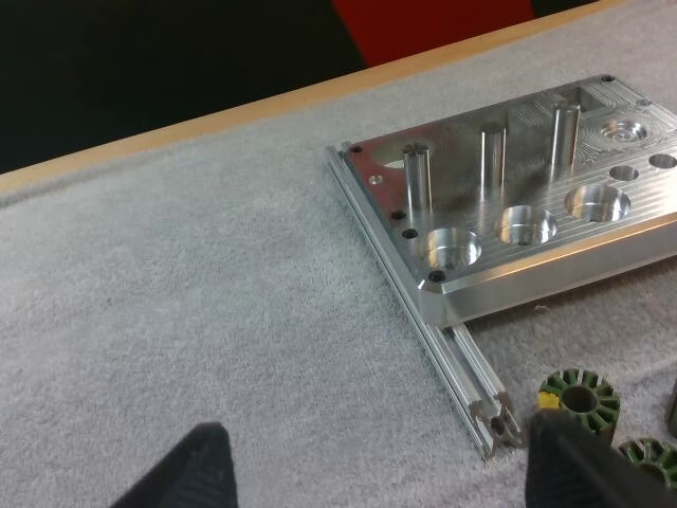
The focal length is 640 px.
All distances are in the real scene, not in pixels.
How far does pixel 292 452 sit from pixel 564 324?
0.639 ft

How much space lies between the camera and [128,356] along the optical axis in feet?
1.494

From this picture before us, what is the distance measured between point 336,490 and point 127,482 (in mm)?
125

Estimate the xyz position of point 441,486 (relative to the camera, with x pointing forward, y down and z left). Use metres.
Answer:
(0.353, 0.120, -0.049)

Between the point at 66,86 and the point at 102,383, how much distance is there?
0.669 m

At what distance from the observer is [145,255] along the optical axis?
0.541 meters

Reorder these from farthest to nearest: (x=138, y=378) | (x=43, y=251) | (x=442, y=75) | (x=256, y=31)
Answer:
(x=256, y=31)
(x=442, y=75)
(x=43, y=251)
(x=138, y=378)

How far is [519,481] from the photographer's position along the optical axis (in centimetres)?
34.9

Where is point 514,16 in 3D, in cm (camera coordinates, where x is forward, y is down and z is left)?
(112.3, -43.1, -28.1)

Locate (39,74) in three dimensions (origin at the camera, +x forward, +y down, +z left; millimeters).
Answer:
(933, -275, 449)

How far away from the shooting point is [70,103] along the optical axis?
0.970m

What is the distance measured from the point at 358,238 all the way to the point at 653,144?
0.747ft

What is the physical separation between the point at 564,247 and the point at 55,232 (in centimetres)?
43.8

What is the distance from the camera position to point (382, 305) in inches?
18.16

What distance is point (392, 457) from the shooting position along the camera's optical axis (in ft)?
1.212

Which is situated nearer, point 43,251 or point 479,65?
point 43,251

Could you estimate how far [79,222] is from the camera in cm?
59.0

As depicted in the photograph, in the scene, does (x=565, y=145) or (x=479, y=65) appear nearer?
(x=565, y=145)

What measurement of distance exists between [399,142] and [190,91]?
60.0 cm

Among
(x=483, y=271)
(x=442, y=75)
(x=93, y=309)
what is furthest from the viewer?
(x=442, y=75)

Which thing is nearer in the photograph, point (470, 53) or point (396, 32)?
point (470, 53)

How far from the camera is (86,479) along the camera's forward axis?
1.262 feet

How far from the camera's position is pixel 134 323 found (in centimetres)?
47.9
